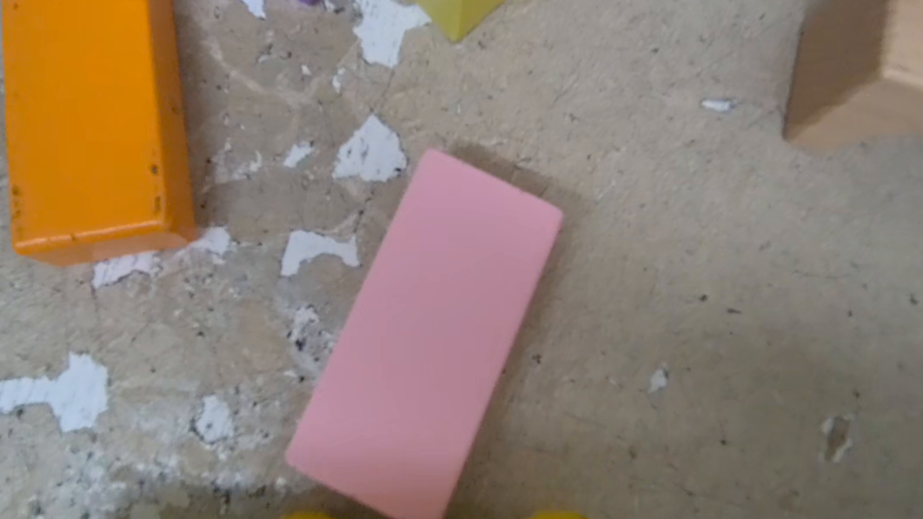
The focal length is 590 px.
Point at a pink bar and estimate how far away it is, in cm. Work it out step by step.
Position in the image: (404, 390)
Endpoints: (358, 500), (502, 182)
Apparent size = √((502 - 358)² + (500 - 182)²) = 349 px
True size ≈ 5.9 cm
Depth = focal length × true size / apparent size = 590 × 5.9 / 349 = 10.0 cm
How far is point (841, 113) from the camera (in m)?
0.116
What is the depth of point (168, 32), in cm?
12.2
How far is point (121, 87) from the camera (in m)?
0.111
